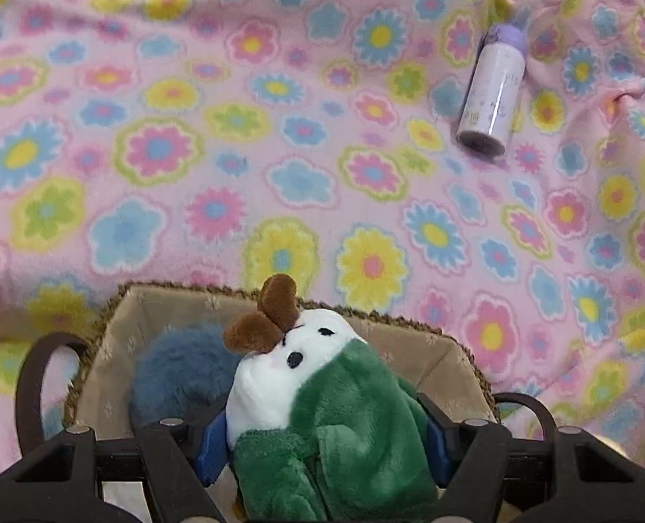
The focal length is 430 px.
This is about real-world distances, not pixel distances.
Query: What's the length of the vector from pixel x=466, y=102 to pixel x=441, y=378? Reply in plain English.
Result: It's about 36.6 cm.
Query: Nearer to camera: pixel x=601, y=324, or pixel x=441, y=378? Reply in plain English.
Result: It's pixel x=441, y=378.
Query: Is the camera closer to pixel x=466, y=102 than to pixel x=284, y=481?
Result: no
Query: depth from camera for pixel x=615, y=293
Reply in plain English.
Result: 36.0 cm from the camera.
